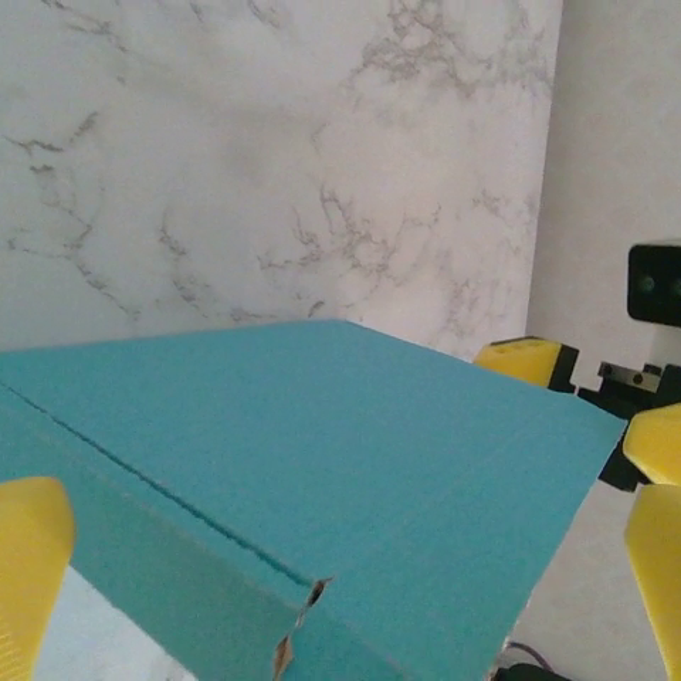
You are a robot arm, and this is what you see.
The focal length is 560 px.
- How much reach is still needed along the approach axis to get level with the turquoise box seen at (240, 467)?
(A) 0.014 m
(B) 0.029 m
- B
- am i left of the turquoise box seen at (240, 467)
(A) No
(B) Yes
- A
